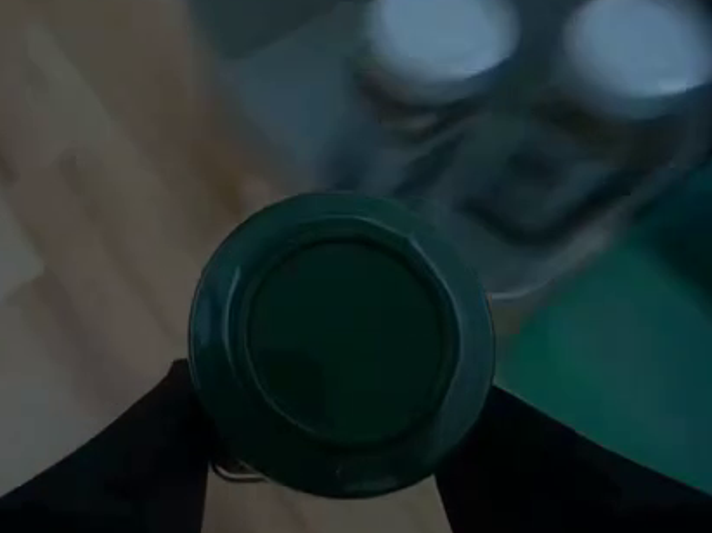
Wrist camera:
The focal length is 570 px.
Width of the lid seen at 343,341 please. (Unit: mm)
I'd say 44 mm.
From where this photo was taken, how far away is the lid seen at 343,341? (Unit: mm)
The camera is 78 mm from the lid seen at 343,341.
